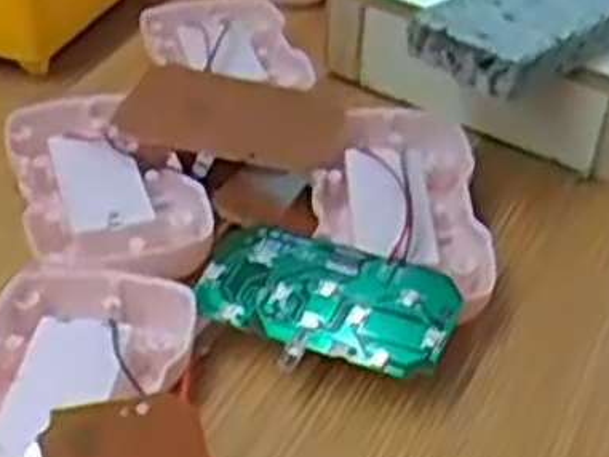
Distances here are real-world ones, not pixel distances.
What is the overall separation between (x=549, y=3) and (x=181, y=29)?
0.142 meters

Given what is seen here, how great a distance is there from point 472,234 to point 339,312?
59 mm

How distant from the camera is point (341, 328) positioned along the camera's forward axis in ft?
1.037

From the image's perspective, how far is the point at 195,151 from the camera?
37.5 cm

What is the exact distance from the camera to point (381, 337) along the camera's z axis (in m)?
0.311

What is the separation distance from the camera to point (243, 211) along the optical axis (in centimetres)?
36.6

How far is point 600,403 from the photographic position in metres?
0.318

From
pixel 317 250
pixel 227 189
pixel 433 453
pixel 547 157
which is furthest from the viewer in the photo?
pixel 547 157

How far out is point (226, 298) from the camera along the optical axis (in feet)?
1.073

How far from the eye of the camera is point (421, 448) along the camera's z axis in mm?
302

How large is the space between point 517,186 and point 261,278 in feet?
0.387

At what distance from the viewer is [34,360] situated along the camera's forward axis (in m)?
0.306

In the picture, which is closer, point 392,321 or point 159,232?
point 392,321

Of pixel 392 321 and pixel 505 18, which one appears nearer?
pixel 392 321

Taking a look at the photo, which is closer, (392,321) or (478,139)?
(392,321)

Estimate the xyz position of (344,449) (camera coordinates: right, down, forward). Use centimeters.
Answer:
(1.1, 5.9, 30.1)

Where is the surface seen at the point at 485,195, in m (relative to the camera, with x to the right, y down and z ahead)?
(0.064, -0.012, 0.400)

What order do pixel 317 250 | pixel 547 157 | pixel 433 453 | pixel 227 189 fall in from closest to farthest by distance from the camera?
1. pixel 433 453
2. pixel 317 250
3. pixel 227 189
4. pixel 547 157

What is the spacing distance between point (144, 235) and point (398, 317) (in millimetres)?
85

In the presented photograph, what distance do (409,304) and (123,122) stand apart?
0.128 m

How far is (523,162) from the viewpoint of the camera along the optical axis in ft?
1.362

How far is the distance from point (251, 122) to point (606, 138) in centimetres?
12.5

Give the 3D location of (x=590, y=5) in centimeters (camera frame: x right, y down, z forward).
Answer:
(10.0, -7.8, 39.0)
